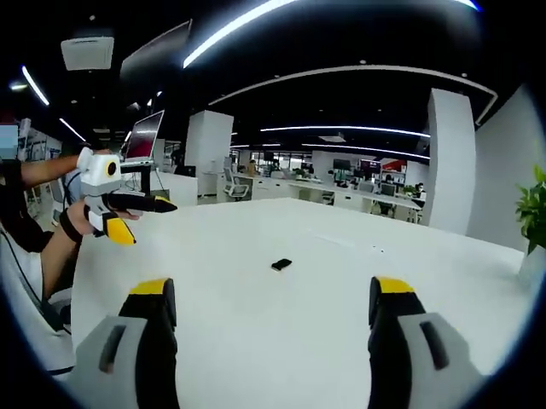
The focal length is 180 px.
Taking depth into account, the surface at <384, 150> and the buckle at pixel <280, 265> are 19 feet apart.
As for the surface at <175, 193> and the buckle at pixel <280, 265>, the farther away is the surface at <175, 193>.
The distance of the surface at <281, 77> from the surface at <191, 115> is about 11 feet.
